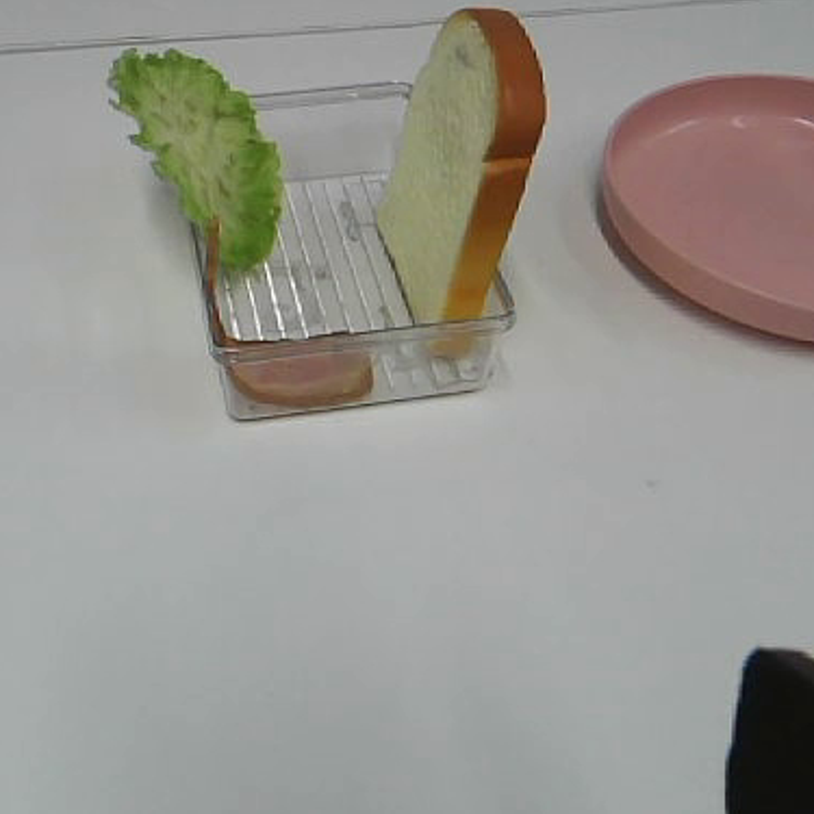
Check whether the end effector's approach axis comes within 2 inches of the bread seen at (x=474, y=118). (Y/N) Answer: N
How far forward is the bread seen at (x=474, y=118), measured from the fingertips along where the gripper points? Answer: Estimated 366 millimetres.
